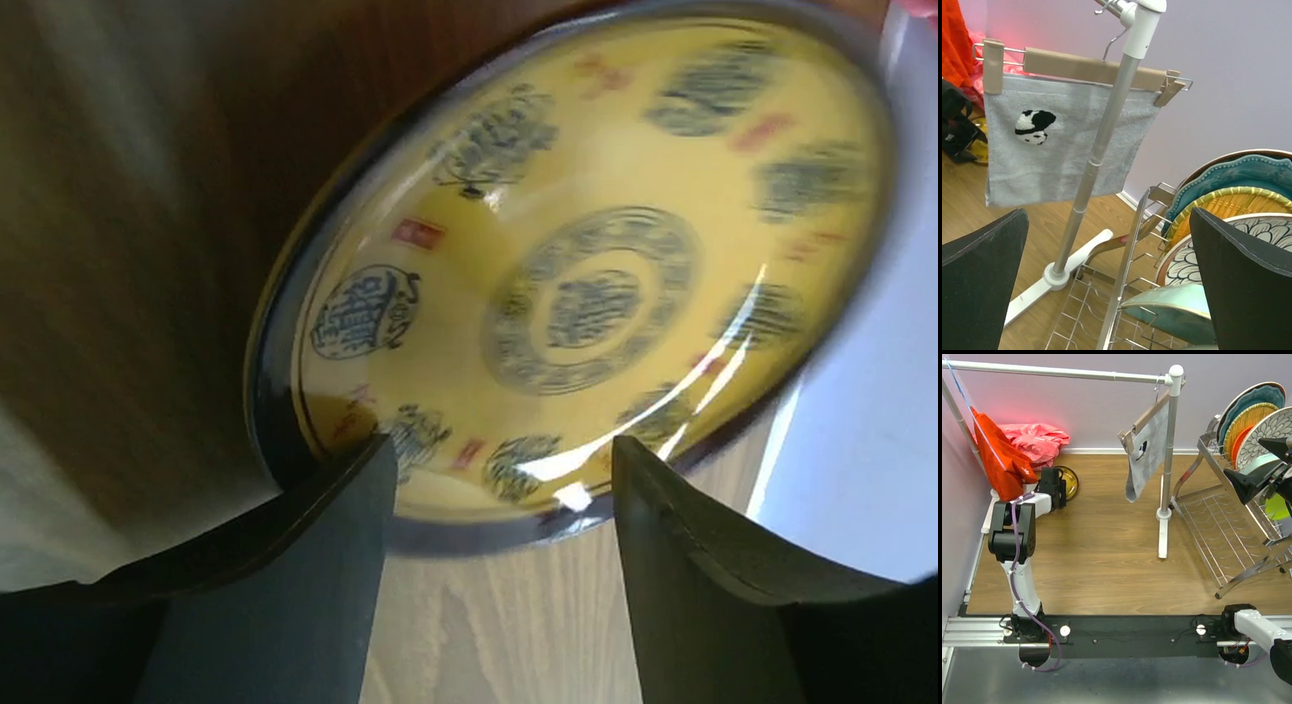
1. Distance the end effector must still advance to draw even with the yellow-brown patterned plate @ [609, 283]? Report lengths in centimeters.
2.4
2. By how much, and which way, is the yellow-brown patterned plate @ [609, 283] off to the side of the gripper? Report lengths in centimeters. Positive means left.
-2.4
